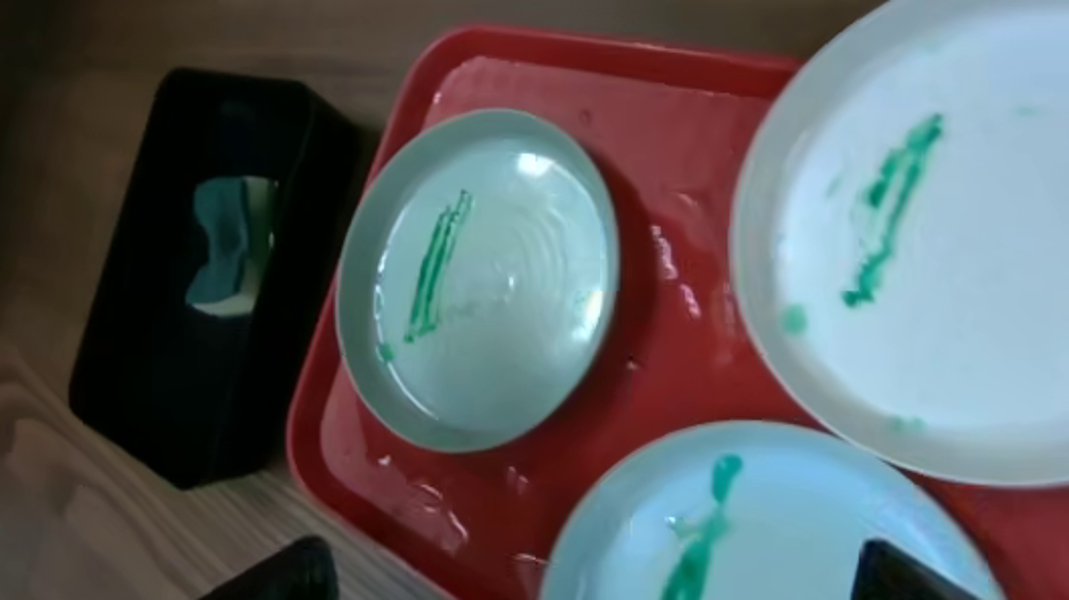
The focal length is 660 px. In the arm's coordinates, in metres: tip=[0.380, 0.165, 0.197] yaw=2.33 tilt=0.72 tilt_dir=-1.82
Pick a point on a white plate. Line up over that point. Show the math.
White plate: at (1005, 211)
Going straight down, the gripper lands at: (796, 484)
Gap right in the picture ≈ 0.081 m
Gap up in the picture ≈ 0.105 m
Picture right, in the arm's axes = (cos(yaw), sin(yaw)) = (cos(2.33), sin(2.33)) = (-0.688, 0.725)
Picture up, in the arm's axes = (-sin(yaw), cos(yaw)) = (-0.725, -0.688)
Move = gap right × picture right + gap up × picture up = 0.081 × (-0.688, 0.725) + 0.105 × (-0.725, -0.688) = (-0.132, -0.014) m
Target = tip + move = (0.380, 0.165) + (-0.132, -0.014) = (0.248, 0.151) m
Length of the move = √((-0.132)² + (-0.014)²) = 0.133 m
Lined up before moving (within 0.02 m)? 0.133 ≥ 0.02, so no
